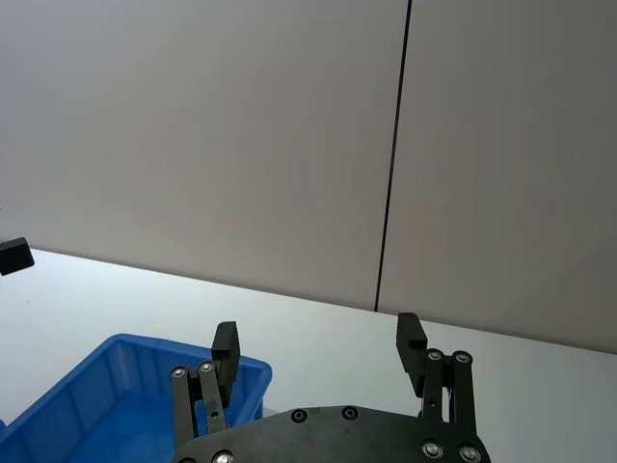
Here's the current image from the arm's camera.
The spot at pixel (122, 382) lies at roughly 40.3 centimetres from the camera.
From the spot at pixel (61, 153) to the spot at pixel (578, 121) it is 75.7 centimetres.
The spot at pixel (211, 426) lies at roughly 12.6 centimetres from the camera.
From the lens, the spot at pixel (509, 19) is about 40.5 centimetres away.
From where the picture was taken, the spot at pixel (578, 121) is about 42.1 centimetres away.
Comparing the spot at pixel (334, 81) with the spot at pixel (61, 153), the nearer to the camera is the spot at pixel (334, 81).
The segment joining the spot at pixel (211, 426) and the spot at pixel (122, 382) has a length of 33.7 centimetres.
